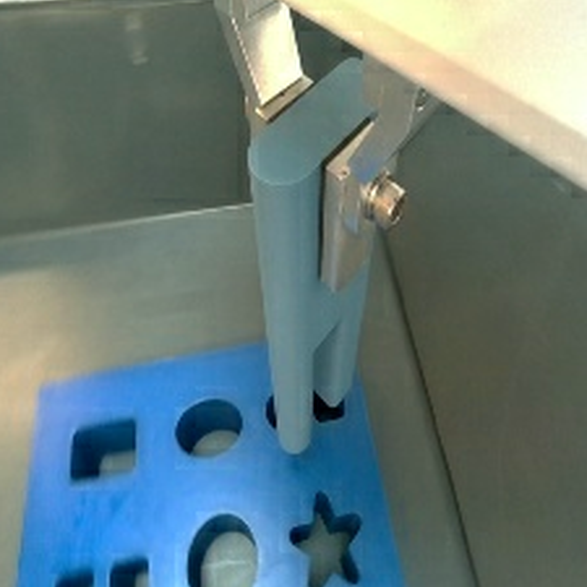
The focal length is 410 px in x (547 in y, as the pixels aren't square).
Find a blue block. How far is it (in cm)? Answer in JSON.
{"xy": [90, 533], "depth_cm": 25.3}
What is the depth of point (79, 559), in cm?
24.7
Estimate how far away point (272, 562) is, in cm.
25.0
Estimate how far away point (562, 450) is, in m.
0.263
